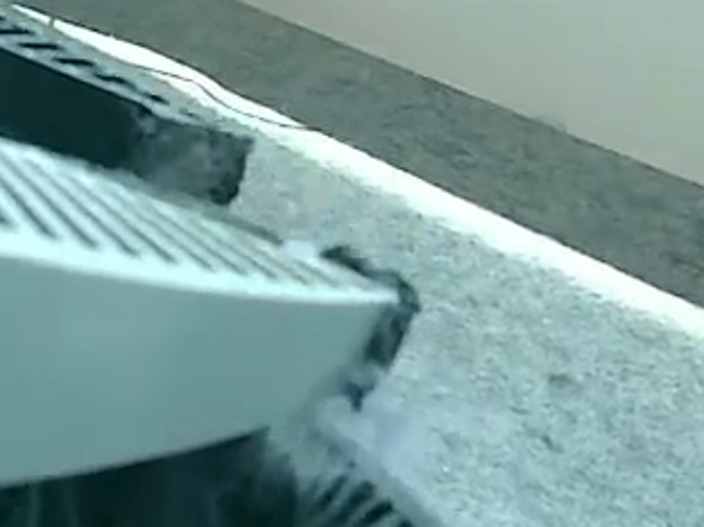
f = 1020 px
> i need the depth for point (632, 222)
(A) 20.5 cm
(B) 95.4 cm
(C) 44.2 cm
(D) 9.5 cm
C
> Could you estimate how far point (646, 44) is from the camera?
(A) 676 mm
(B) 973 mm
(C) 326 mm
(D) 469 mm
D
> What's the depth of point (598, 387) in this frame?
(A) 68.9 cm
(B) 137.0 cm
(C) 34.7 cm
C
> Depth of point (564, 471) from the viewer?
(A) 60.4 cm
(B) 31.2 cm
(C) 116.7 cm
B
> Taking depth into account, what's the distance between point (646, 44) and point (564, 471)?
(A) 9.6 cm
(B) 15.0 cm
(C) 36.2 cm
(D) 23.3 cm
D
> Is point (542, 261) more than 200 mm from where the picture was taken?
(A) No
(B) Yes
B
